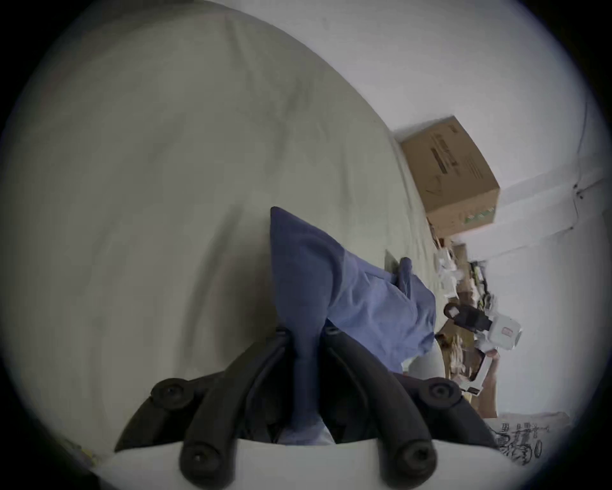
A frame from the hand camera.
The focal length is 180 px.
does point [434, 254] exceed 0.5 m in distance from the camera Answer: yes
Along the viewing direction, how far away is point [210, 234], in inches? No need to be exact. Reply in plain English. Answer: The distance from the camera to point [210, 234] is 4 in.
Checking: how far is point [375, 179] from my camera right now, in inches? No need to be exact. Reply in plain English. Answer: Looking through the camera, point [375, 179] is about 14 in away.
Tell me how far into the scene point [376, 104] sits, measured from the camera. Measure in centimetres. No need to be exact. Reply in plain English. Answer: Point [376, 104] sits 80 cm from the camera.
